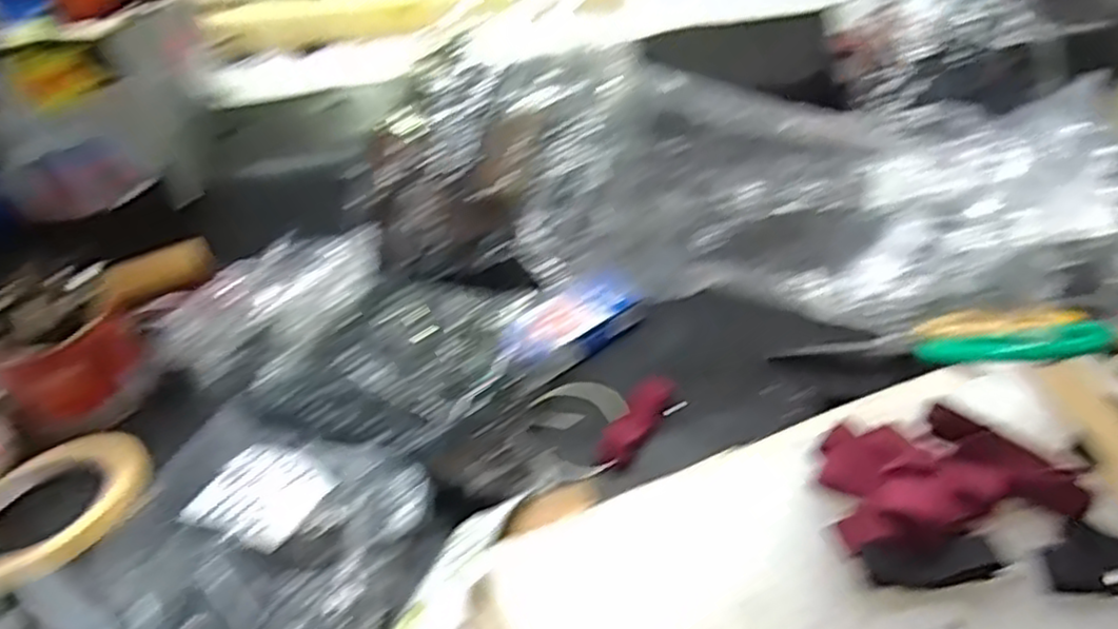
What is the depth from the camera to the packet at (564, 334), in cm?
47.3
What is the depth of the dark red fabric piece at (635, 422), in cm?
44.9
